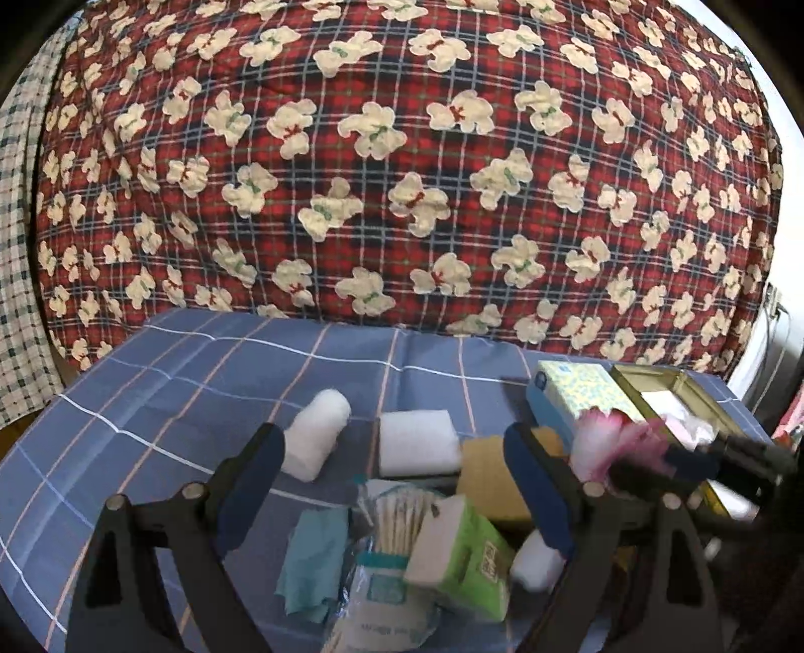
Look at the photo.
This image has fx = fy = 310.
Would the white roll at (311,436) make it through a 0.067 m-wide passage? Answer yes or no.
Yes.
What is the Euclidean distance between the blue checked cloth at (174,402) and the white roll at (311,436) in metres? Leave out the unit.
0.151
